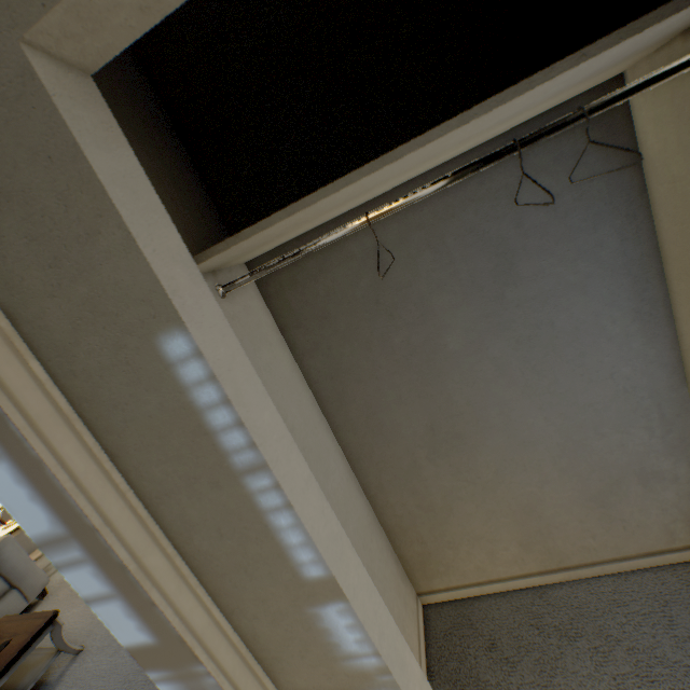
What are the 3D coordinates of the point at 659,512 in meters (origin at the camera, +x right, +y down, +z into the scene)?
(1.22, 0.65, 1.34)

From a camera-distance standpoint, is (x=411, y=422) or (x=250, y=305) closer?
(x=250, y=305)

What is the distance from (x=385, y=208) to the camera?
0.88 meters

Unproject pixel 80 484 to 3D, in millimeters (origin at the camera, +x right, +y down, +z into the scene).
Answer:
(-472, 249, 615)

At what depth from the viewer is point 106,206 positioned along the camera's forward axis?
53cm

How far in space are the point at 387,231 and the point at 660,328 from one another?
3.09ft

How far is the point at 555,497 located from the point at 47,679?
3.34 metres

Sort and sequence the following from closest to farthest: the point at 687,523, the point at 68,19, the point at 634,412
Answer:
the point at 68,19 → the point at 634,412 → the point at 687,523

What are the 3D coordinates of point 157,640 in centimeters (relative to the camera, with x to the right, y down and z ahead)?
(-38, 60, 70)

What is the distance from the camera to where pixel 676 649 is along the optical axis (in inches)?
46.4

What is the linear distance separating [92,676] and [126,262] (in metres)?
2.96

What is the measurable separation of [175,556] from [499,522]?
1.28m

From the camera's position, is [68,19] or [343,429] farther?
[343,429]

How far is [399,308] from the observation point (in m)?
1.22

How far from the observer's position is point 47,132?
1.65ft

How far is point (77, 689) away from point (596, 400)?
328cm

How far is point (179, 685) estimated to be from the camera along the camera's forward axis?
2.44ft

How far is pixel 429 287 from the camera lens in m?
1.18

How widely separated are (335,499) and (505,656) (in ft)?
3.13

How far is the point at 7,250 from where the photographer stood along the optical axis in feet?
1.89

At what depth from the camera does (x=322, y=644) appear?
0.79m

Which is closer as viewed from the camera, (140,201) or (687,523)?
(140,201)

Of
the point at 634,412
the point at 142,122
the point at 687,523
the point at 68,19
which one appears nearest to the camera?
the point at 68,19
